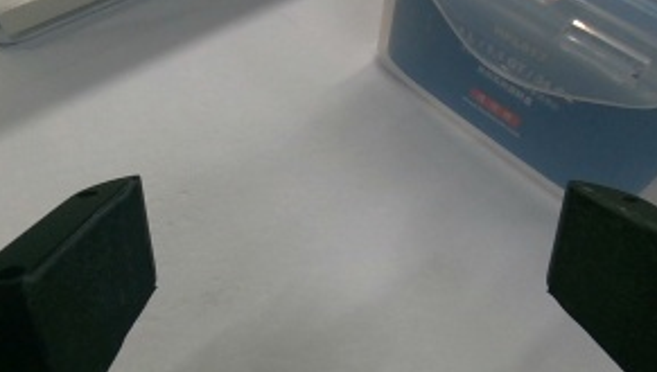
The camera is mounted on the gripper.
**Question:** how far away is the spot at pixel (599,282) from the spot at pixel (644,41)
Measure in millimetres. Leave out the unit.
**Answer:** 60

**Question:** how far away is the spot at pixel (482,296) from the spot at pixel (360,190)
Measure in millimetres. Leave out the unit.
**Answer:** 50

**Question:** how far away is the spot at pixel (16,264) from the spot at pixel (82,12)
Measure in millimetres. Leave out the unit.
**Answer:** 168

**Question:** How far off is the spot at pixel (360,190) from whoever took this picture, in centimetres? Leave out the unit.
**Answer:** 16.1

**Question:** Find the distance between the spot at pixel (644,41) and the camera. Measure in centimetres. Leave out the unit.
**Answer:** 11.2

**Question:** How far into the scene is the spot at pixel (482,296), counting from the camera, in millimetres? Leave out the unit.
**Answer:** 141

